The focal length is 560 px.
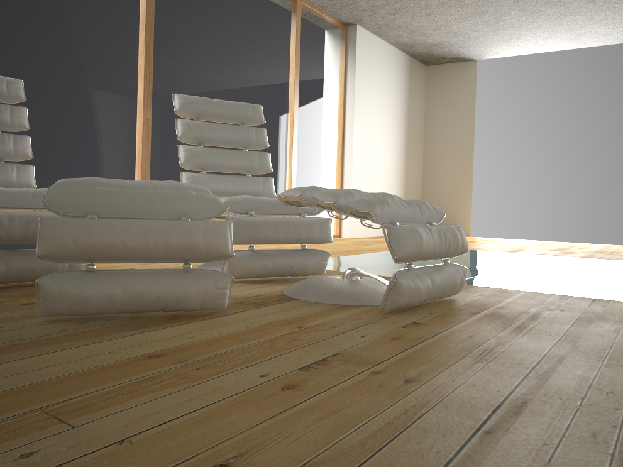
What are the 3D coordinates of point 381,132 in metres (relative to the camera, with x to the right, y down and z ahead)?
(0.88, -1.27, 6.95)

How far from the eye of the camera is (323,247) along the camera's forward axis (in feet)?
16.0

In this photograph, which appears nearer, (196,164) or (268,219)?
(268,219)

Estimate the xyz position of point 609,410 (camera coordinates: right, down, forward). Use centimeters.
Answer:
(55, 32, 103)

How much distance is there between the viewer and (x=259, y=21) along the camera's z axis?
5081 mm

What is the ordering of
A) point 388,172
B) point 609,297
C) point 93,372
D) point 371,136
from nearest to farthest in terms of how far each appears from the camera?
1. point 93,372
2. point 609,297
3. point 371,136
4. point 388,172

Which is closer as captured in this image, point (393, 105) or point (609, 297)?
point (609, 297)

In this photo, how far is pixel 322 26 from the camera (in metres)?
5.96

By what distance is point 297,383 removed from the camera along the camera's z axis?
113 cm

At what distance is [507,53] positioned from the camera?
7255mm

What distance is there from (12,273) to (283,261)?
1116mm

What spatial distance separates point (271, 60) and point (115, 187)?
146 inches

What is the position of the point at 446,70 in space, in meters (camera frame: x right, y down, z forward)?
(1.93, -2.32, 7.89)

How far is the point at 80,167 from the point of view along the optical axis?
3642 mm

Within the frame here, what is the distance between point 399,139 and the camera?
7396 millimetres

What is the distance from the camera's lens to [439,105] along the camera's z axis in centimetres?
795

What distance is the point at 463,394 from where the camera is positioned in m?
1.10

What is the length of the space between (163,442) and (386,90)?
661 centimetres

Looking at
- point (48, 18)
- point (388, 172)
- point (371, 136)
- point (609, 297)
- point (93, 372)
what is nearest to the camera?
point (93, 372)

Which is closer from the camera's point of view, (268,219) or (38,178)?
(268,219)

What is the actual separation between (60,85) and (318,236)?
6.71ft

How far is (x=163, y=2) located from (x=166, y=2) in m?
0.02

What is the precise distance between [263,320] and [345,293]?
0.46 meters
